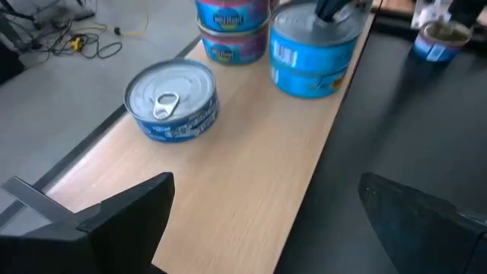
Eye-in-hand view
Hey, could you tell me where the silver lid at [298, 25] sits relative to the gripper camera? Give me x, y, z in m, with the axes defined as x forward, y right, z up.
(0.228, 0.049, 0.106)

